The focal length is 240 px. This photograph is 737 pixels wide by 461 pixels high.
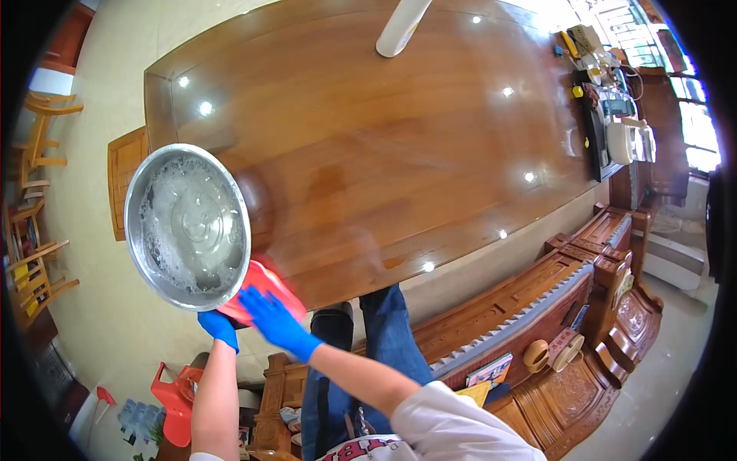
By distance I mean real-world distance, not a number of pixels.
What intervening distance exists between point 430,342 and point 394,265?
0.64 meters

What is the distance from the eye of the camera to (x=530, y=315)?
0.75m

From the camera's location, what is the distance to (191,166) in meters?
0.32

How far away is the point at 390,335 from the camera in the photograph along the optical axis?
1.904ft

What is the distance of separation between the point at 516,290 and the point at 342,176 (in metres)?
1.05

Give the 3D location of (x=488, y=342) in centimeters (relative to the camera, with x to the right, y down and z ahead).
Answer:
(48.0, 44.8, 73.5)

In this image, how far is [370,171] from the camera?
1.435 feet

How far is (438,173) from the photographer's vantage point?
47.2 centimetres

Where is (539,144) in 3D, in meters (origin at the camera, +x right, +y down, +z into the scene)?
(2.088, -0.961, 2.110)

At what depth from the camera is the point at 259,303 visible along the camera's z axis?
16.84 inches

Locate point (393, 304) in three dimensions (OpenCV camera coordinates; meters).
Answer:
(0.094, 0.248, 0.712)

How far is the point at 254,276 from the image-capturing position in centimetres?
41.9

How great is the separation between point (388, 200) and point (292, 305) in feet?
0.94

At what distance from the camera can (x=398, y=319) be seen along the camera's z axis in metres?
0.65

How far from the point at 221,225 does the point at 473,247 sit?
53.6cm

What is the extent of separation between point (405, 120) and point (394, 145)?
0.06 m

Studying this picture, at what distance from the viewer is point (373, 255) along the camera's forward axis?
47.0 cm
